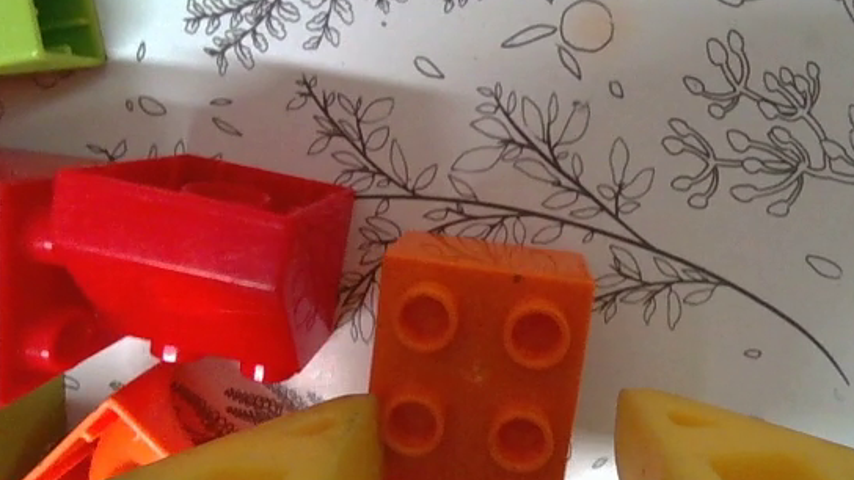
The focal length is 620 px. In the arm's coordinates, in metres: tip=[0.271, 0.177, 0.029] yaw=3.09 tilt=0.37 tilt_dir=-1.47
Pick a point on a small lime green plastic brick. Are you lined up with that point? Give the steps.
Small lime green plastic brick: at (43, 29)
Going straight down, the gripper lands at: (500, 419)
Offset right in the image ≈ -0.076 m
Offset up in the image ≈ 0.063 m
Image right, in the arm's axes = (cos(yaw), sin(yaw)) = (cos(3.09), sin(3.09)) = (-0.999, 0.052)
Image up, in the arm's axes = (-sin(yaw), cos(yaw)) = (-0.052, -0.999)
Move = offset right × image right + offset up × image up = -0.076 × (-0.999, 0.052) + 0.063 × (-0.052, -0.999) = (0.073, -0.067) m
New position = tip + move = (0.271, 0.177) + (0.073, -0.067) = (0.344, 0.110) m
Distance to move = √(0.073² + (-0.067)²) = 0.099 m
Lined up (within 0.02 m)? 0.099 ≥ 0.02, so no
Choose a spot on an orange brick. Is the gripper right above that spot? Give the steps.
Orange brick: at (482, 323)
Going straight down, the gripper lands at: (500, 419)
Offset right in the image ≈ -0.002 m
Offset up in the image ≈ 0.017 m
Image right, in the arm's axes = (cos(yaw), sin(yaw)) = (cos(3.09), sin(3.09)) = (-0.999, 0.052)
Image up, in the arm's axes = (-sin(yaw), cos(yaw)) = (-0.052, -0.999)
Move = offset right × image right + offset up × image up = -0.002 × (-0.999, 0.052) + 0.017 × (-0.052, -0.999) = (0.001, -0.017) m
New position = tip + move = (0.271, 0.177) + (0.001, -0.017) = (0.272, 0.160) m
Distance to move = √(0.001² + (-0.017)²) = 0.017 m
Lined up (within 0.02 m)? 0.017 < 0.02, so yes
